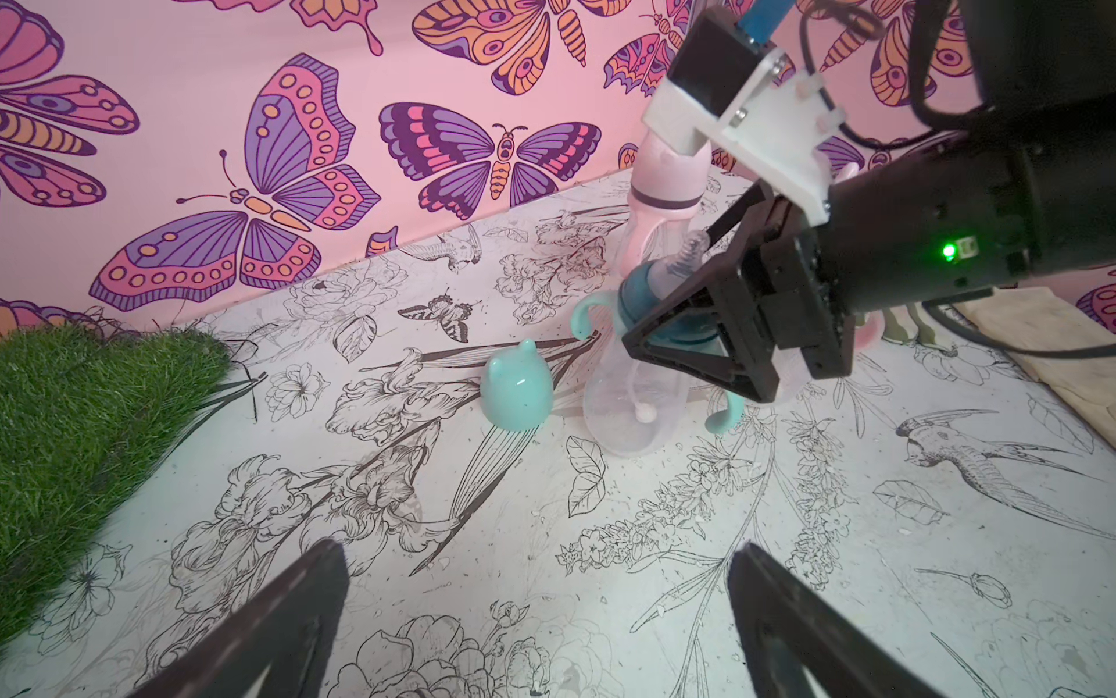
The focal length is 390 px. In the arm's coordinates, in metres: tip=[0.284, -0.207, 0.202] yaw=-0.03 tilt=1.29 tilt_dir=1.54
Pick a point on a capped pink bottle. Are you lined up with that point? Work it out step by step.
Capped pink bottle: pixel (665, 180)
Where the gripper would land if lowered vertically: below the image
Offset right in the image ≈ 0.109 m
Offset up in the image ≈ 0.305 m
Image right, in the arm's axes = (cos(yaw), sin(yaw)) = (cos(-0.03), sin(-0.03)) = (1.000, -0.030)
Image up, in the arm's axes = (-sin(yaw), cos(yaw)) = (0.030, 1.000)
Move = offset right × image right + offset up × image up = 0.109 × (1.000, -0.030) + 0.305 × (0.030, 1.000) = (0.118, 0.302) m
Goal = tip + move = (0.284, -0.207) + (0.118, 0.302) = (0.402, 0.095) m
Length of the move = √(0.118² + 0.302²) = 0.324 m
Lined up (within 0.02 m)? 0.324 ≥ 0.02, so no
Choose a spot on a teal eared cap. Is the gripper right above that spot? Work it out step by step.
Teal eared cap: pixel (515, 392)
Where the gripper would land if lowered vertically: below the image
Offset right in the image ≈ -0.021 m
Offset up in the image ≈ 0.177 m
Image right, in the arm's axes = (cos(yaw), sin(yaw)) = (cos(-0.03), sin(-0.03)) = (1.000, -0.030)
Image up, in the arm's axes = (-sin(yaw), cos(yaw)) = (0.030, 1.000)
Move = offset right × image right + offset up × image up = -0.021 × (1.000, -0.030) + 0.177 × (0.030, 1.000) = (-0.016, 0.178) m
Goal = tip + move = (0.284, -0.207) + (-0.016, 0.178) = (0.268, -0.029) m
Length of the move = √((-0.016)² + 0.178²) = 0.179 m
Lined up (within 0.02 m)? 0.179 ≥ 0.02, so no
